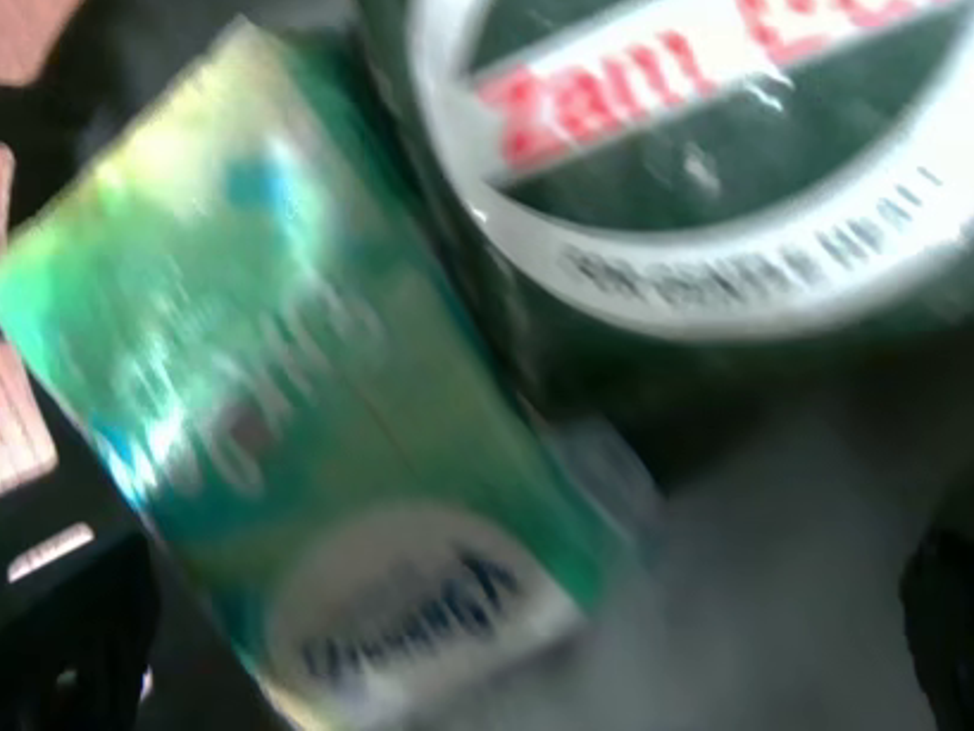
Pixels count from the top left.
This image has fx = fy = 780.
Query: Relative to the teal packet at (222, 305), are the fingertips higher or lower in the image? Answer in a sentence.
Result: In the image, the fingertips appear lower than the teal packet at (222, 305).
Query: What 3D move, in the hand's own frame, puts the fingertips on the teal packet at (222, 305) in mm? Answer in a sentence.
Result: The gripper-frame move from the fingertips to the teal packet at (222, 305) is 31 millimeters left, 35 millimeters up and 4 millimeters forward.
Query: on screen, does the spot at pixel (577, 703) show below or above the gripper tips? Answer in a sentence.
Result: The spot at pixel (577, 703) appears below the gripper tips in the image.
